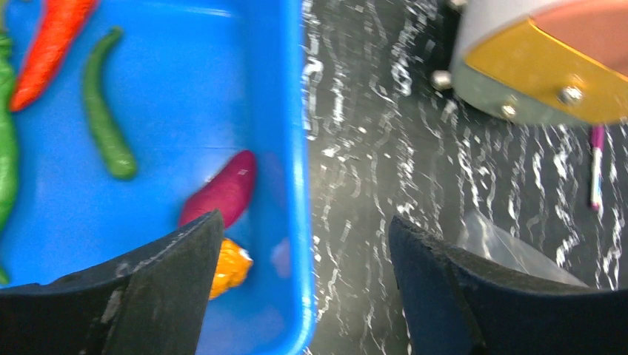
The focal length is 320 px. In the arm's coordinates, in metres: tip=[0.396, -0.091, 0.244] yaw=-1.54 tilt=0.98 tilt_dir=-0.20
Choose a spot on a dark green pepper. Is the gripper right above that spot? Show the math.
Dark green pepper: pixel (116, 154)
Where the gripper would land: (247, 210)
Error right in the picture ≈ -0.127 m
Error up in the picture ≈ 0.055 m
Picture right, in the arm's axes = (cos(yaw), sin(yaw)) = (cos(-1.54), sin(-1.54)) = (0.031, -1.000)
Picture up, in the arm's axes = (-sin(yaw), cos(yaw)) = (1.000, 0.031)
Move = error right · picture right + error up · picture up = -0.127 · (0.031, -1.000) + 0.055 · (1.000, 0.031) = (0.051, 0.129) m
Target = tip + move = (0.396, -0.091) + (0.051, 0.129) = (0.447, 0.038) m
Distance to move = √(0.051² + 0.129²) = 0.139 m
Lined up (within 0.02 m)? 0.139 ≥ 0.02, so no
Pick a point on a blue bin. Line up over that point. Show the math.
Blue bin: pixel (204, 66)
Where the gripper would land: (247, 210)
Error right in the picture ≈ -0.049 m
Error up in the picture ≈ 0.164 m
Picture right, in the arm's axes = (cos(yaw), sin(yaw)) = (cos(-1.54), sin(-1.54)) = (0.031, -1.000)
Picture up, in the arm's axes = (-sin(yaw), cos(yaw)) = (1.000, 0.031)
Move = error right · picture right + error up · picture up = -0.049 · (0.031, -1.000) + 0.164 · (1.000, 0.031) = (0.162, 0.054) m
Target = tip + move = (0.396, -0.091) + (0.162, 0.054) = (0.558, -0.037) m
Distance to move = √(0.162² + 0.054²) = 0.171 m
Lined up to begin with (within 0.02 m)? 0.171 ≥ 0.02, so no
